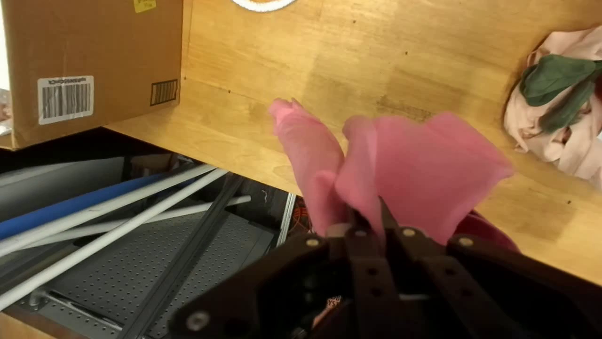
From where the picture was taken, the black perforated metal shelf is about 989mm away.
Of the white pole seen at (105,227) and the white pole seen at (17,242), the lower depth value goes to the white pole seen at (17,242).
